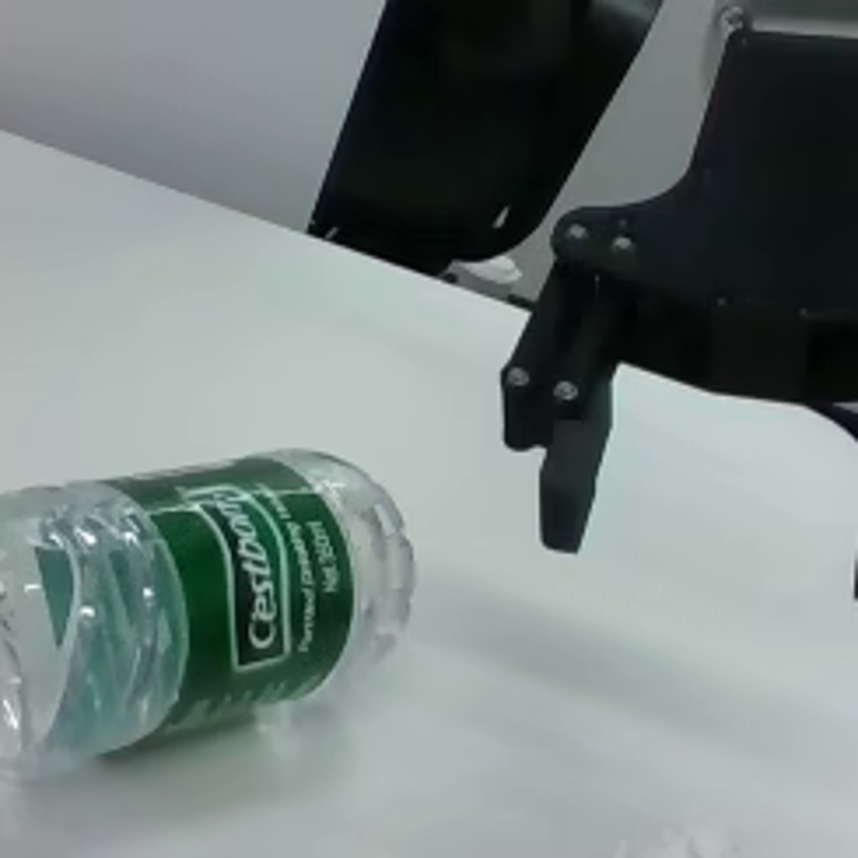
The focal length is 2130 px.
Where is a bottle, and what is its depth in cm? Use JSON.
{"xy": [47, 625], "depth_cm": 43.7}
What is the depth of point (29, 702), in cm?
43.5
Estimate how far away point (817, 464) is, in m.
0.788
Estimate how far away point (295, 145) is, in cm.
88.3
